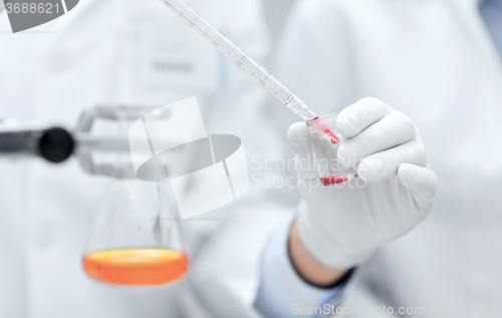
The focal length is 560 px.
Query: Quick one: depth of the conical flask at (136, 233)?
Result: 16.0 in.
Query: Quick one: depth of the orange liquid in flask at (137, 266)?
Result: 15.3 in.
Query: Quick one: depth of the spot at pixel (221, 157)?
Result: 16.7 in.
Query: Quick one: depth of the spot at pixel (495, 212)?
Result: 22.0 in.
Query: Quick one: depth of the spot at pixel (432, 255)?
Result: 23.6 in.
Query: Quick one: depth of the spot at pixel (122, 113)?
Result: 17.0 in.
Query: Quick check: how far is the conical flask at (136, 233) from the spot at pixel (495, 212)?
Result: 14.2 in.
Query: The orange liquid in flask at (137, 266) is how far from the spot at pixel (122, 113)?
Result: 4.7 in.
